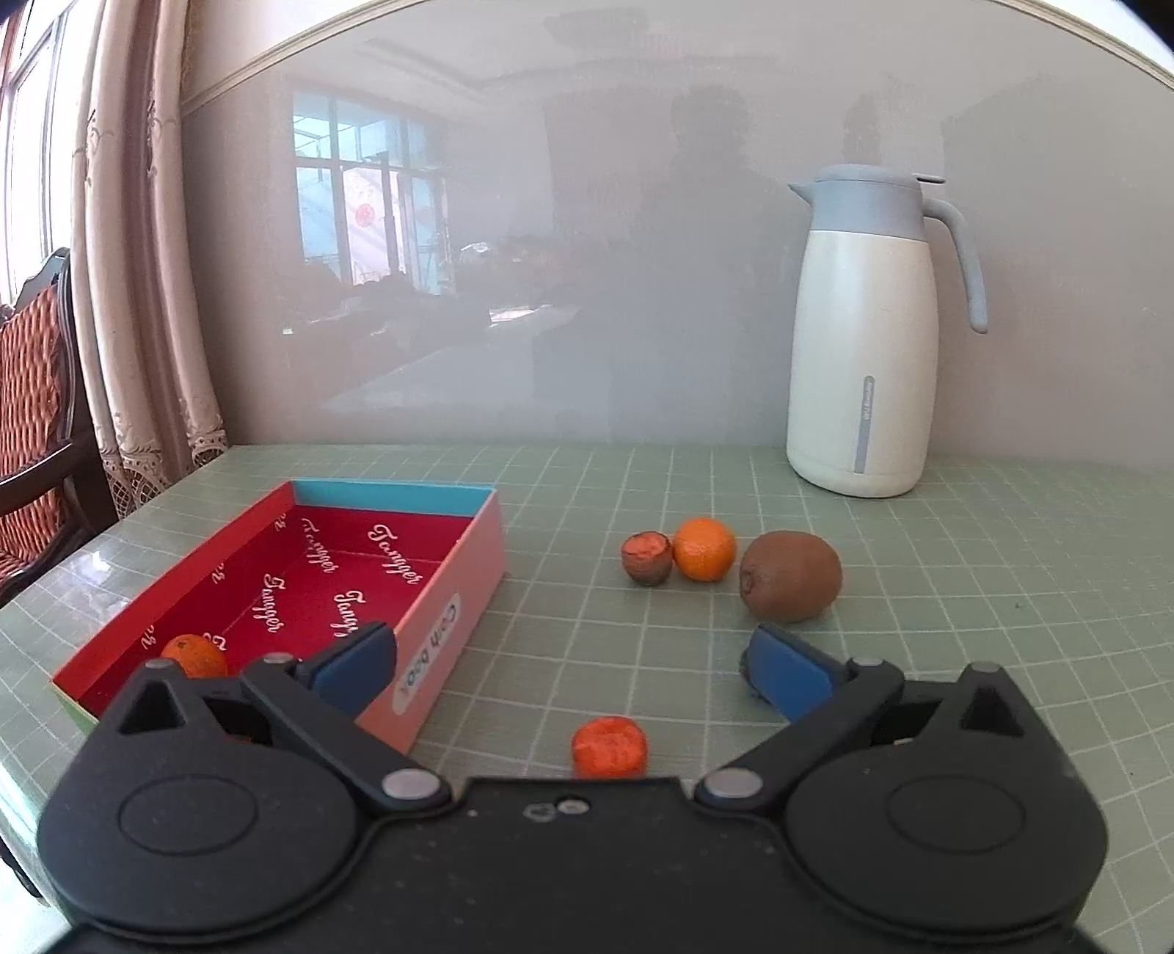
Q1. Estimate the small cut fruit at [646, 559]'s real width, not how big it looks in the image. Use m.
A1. 0.030

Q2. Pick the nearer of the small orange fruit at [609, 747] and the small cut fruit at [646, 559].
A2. small orange fruit

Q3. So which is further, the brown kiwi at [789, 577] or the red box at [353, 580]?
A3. red box

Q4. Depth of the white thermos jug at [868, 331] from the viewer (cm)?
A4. 35.5

